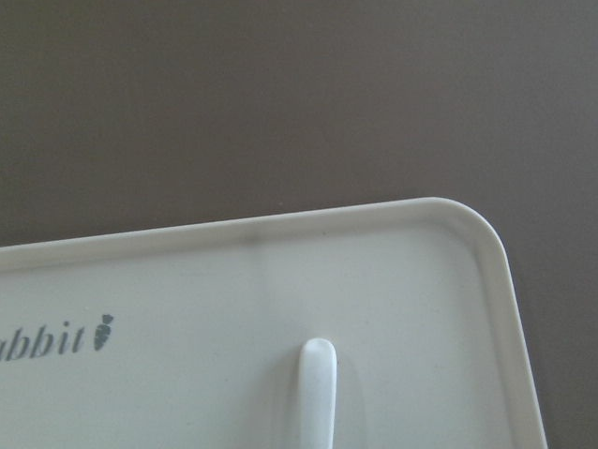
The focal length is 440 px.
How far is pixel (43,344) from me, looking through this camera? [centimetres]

20.8 centimetres.

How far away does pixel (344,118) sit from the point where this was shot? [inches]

9.1 inches.

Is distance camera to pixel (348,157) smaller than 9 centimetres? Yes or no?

No.

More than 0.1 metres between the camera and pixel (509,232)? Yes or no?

Yes.

